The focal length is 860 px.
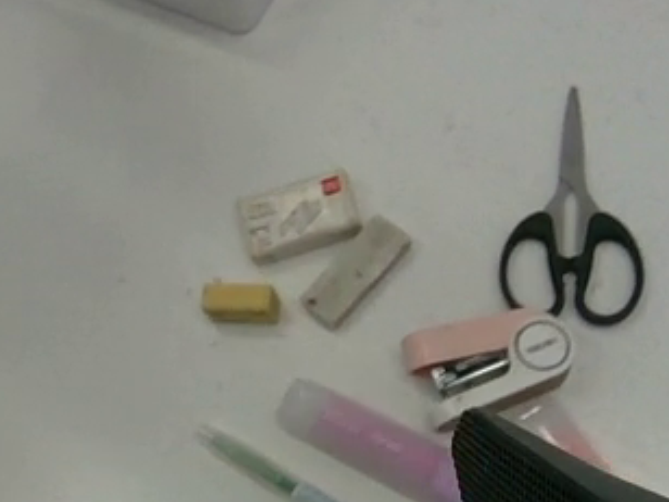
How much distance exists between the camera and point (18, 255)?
1.415 ft

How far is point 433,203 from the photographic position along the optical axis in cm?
41.2

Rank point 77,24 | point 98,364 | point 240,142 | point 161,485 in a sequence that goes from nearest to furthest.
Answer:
1. point 161,485
2. point 98,364
3. point 240,142
4. point 77,24

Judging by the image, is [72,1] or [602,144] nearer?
[602,144]

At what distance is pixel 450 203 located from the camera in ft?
1.349

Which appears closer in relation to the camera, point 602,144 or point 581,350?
point 581,350

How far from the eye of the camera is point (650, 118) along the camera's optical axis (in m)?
0.415

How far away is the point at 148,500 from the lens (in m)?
0.375

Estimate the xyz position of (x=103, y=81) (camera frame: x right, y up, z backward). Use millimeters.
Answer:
(-128, 93, -465)

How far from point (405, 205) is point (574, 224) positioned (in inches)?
2.96

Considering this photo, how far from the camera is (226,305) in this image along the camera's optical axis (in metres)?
0.384

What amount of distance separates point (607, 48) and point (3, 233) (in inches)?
12.36

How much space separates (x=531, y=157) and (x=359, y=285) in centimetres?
10.1

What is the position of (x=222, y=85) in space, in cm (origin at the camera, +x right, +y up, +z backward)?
(-6.0, 8.7, -45.3)

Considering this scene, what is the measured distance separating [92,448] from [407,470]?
0.147 meters

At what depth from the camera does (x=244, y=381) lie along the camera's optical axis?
0.390 m

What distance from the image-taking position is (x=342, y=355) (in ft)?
1.277

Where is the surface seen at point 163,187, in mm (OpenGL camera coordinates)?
(-88, 32, -435)

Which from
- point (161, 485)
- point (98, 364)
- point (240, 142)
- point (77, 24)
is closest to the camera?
point (161, 485)

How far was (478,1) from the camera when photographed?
45.1 centimetres

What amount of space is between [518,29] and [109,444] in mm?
282

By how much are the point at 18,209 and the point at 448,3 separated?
247mm

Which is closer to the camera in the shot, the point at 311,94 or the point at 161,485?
the point at 161,485
